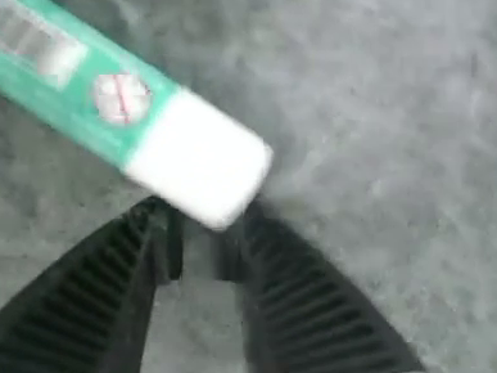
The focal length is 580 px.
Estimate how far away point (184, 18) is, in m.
0.12
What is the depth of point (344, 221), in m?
0.12
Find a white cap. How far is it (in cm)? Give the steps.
Pixel: (202, 160)
Opposite edges: (151, 128), (253, 195)
Span in the image = sqrt((253 - 151)^2 + (195 - 128)^2) = 122 px
Actual span: about 2.3 cm
Distance = focal length * actual span / span in the image = 580 * 2.3 / 122 = 10.9 cm
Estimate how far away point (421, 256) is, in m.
0.13
